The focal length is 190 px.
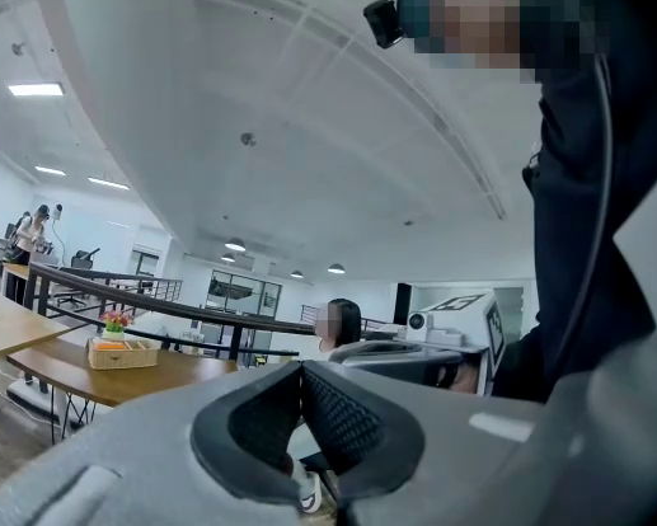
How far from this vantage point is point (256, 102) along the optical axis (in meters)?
2.037

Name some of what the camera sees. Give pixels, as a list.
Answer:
- tray (122, 352)

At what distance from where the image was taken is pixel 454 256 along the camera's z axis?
15.732 feet

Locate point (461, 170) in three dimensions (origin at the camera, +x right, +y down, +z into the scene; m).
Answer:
(2.259, -1.530, 2.785)

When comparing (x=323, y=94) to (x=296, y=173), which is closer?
(x=323, y=94)

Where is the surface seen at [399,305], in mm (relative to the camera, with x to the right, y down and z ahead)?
(2419, 1418, 6309)

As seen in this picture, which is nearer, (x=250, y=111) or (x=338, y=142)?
(x=250, y=111)

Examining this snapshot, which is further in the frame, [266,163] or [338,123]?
[266,163]

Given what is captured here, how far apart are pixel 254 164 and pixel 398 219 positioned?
3.386m

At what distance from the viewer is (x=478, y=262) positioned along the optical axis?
175.20 inches

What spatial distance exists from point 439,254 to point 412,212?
1851mm

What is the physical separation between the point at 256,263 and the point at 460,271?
23.156 ft

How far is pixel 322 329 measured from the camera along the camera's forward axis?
3.440 ft

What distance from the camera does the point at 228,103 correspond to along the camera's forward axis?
1.979 meters

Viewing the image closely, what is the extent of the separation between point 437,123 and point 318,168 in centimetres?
200.6

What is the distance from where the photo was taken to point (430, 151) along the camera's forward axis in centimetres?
261.2

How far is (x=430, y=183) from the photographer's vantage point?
3.283m

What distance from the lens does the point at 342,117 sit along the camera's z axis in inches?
90.44
